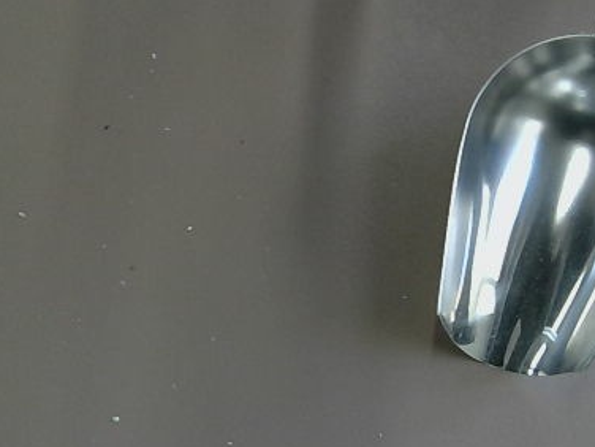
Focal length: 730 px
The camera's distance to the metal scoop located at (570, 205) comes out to thirty-one centimetres.
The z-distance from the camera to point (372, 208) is thirty-five centimetres.
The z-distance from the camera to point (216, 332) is thirty-five centimetres.
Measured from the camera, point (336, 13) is thirty-seven centimetres away.
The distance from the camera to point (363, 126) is thirty-six centimetres.
